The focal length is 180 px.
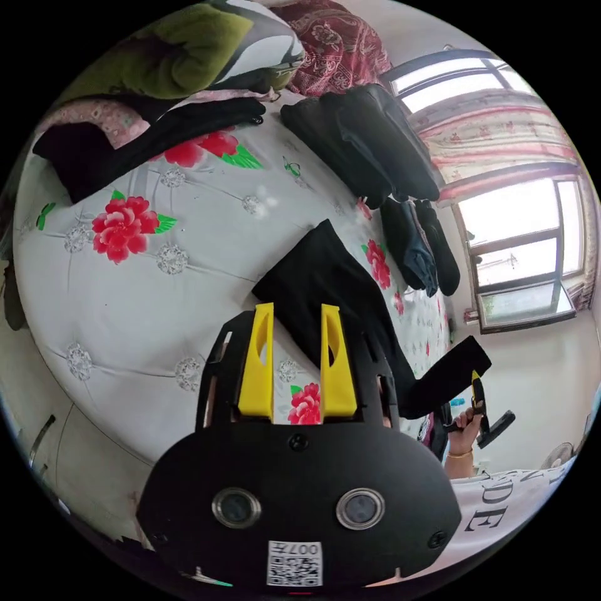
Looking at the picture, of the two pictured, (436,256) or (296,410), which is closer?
(296,410)

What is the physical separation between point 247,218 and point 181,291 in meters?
0.122

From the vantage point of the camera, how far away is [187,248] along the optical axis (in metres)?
0.152

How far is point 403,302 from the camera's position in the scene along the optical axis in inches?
20.36

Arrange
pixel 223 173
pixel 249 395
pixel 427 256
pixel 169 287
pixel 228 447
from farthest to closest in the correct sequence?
pixel 427 256
pixel 223 173
pixel 169 287
pixel 249 395
pixel 228 447

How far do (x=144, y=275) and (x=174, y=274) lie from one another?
0.099ft

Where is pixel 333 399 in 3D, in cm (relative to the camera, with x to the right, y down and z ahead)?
(1.3, 3.8, 6.5)

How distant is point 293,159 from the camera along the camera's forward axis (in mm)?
279

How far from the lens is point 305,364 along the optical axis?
22.8 cm

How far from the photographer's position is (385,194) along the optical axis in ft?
1.298

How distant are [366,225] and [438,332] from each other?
41.42 inches

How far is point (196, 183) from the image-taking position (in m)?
0.159

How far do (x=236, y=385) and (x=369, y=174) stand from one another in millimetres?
515

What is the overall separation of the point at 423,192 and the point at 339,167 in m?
0.229

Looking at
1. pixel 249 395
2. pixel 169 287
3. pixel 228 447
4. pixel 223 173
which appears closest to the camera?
pixel 228 447

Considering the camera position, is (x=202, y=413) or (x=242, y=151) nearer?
(x=202, y=413)

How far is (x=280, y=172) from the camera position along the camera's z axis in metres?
0.250

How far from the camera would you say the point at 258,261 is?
20.5 cm

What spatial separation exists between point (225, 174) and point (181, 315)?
0.619 ft

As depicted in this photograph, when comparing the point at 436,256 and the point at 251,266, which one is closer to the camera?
the point at 251,266

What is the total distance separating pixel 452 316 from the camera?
1.642 metres

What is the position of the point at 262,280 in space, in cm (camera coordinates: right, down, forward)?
(-4.4, -2.9, 19.6)

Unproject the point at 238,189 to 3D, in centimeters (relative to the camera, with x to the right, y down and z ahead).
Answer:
(-8.4, -15.4, 19.7)
